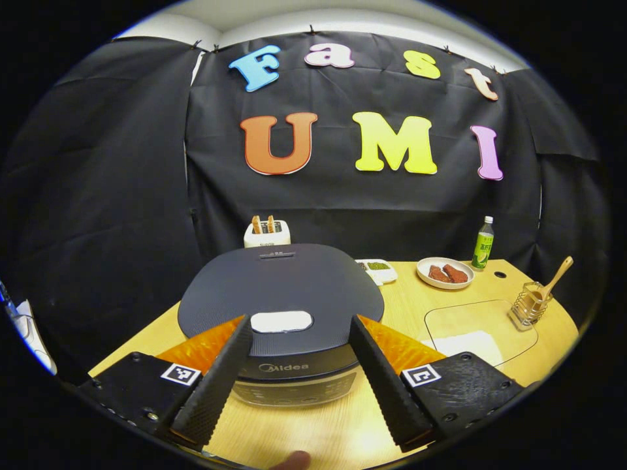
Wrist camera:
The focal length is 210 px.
What's the camera depth reading for the surface at (162, 293)? In cm, please. -> Around 66 cm.
Say how far the surface at (225, 346) is from the surface at (467, 283). In cm, please. -> Around 57 cm.
Estimate depth: the surface at (234, 110). In cm, please. -> Around 69 cm.
